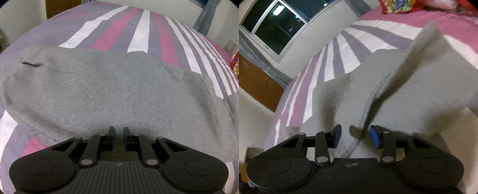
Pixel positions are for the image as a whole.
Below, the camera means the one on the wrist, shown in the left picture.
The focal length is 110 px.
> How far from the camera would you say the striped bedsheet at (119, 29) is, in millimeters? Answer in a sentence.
Seen from the camera, the striped bedsheet at (119, 29) lies at a depth of 347mm.
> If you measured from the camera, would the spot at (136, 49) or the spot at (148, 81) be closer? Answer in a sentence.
Of the spot at (136, 49) and the spot at (148, 81), the lower depth value goes to the spot at (148, 81).
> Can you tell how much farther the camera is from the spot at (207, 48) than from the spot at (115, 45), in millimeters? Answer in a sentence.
The spot at (207, 48) is more remote from the camera than the spot at (115, 45) by 233mm.
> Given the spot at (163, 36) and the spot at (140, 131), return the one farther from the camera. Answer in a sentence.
Between the spot at (163, 36) and the spot at (140, 131), the object deeper in the scene is the spot at (163, 36).
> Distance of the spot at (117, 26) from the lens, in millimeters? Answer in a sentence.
From the lens, the spot at (117, 26) is about 368mm away.
